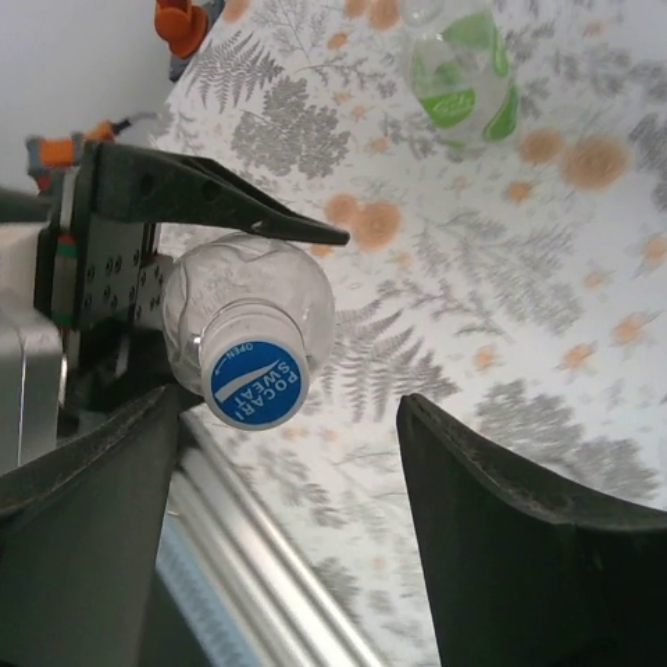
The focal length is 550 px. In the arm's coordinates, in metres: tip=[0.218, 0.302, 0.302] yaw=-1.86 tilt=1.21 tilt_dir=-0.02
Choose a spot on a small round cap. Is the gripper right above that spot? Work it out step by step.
Small round cap: pixel (254, 381)
Going straight down, the gripper lands at: (286, 401)
Gap right in the image ≈ -0.003 m
Gap up in the image ≈ 0.003 m
Image right, in the arm's axes = (cos(yaw), sin(yaw)) = (cos(-1.86), sin(-1.86)) = (-0.285, -0.958)
Image up, in the arm's axes = (-sin(yaw), cos(yaw)) = (0.958, -0.285)
Move = gap right × image right + gap up × image up = -0.003 × (-0.285, -0.958) + 0.003 × (0.958, -0.285) = (0.004, 0.002) m
Goal = tip + move = (0.218, 0.302) + (0.004, 0.002) = (0.222, 0.304) m
Distance to move = √(0.004² + 0.002²) = 0.004 m
Lined up (within 0.02 m)? 0.004 < 0.02, so yes
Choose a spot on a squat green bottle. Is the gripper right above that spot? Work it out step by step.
Squat green bottle: pixel (462, 78)
Going straight down, the gripper lands at: (286, 401)
Gap right in the image ≈ 0.001 m
Gap up in the image ≈ 0.230 m
Image right, in the arm's axes = (cos(yaw), sin(yaw)) = (cos(-1.86), sin(-1.86)) = (-0.285, -0.958)
Image up, in the arm's axes = (-sin(yaw), cos(yaw)) = (0.958, -0.285)
Move = gap right × image right + gap up × image up = 0.001 × (-0.285, -0.958) + 0.230 × (0.958, -0.285) = (0.220, -0.067) m
Goal = tip + move = (0.218, 0.302) + (0.220, -0.067) = (0.438, 0.235) m
Distance to move = √(0.220² + (-0.067)²) = 0.230 m
Lined up (within 0.02 m)? 0.230 ≥ 0.02, so no
